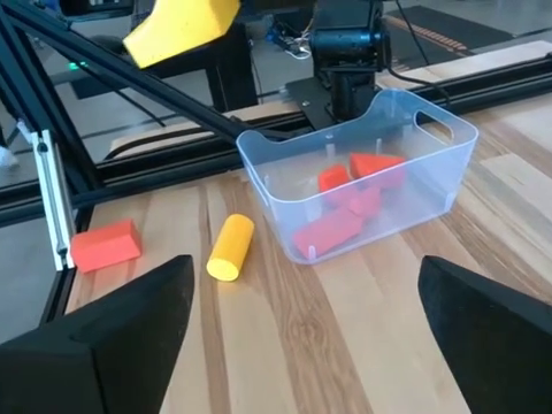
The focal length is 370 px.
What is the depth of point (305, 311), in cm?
30.2
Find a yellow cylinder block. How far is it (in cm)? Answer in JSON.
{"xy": [230, 246], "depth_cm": 34.1}
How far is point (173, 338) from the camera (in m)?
0.089
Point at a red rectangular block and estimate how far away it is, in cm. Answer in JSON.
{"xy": [105, 245], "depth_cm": 36.5}
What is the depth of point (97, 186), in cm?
45.9
